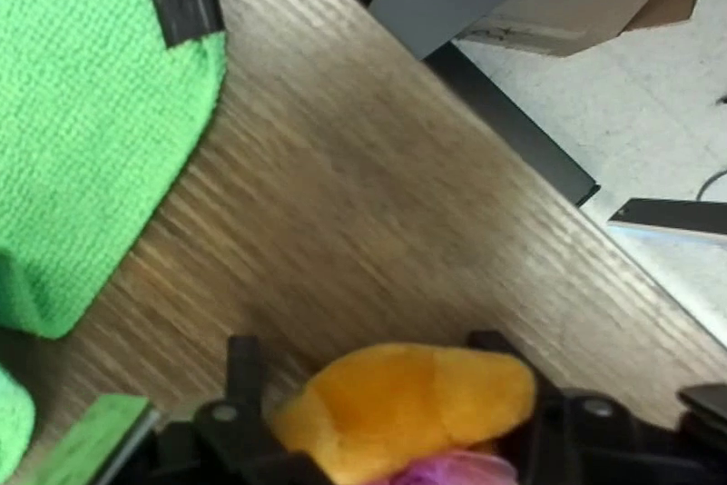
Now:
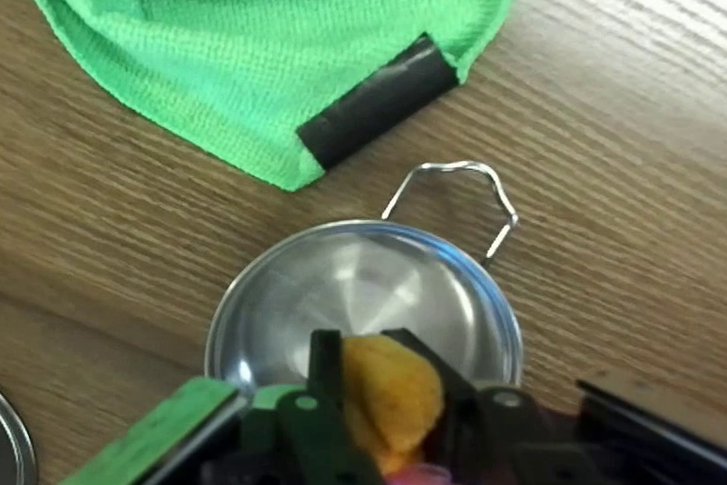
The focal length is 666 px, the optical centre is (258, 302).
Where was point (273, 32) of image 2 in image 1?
out of view
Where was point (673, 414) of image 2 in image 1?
on the gripper
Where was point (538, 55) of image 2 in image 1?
out of view
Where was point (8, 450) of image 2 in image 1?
out of view
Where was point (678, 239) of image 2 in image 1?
out of view
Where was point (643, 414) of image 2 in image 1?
on the gripper
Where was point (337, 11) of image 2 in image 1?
out of view
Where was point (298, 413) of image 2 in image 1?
on the gripper
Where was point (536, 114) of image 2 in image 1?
out of view
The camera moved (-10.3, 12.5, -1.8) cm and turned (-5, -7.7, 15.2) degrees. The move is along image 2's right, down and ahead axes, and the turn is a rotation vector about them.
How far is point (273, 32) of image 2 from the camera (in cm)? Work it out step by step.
Match in image 1: out of view, so can't triangulate
Depth ≈ 21.0 cm
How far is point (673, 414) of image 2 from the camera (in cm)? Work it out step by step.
Match in image 1: it moves with the camera, so can't triangulate
Depth ≈ 11.8 cm
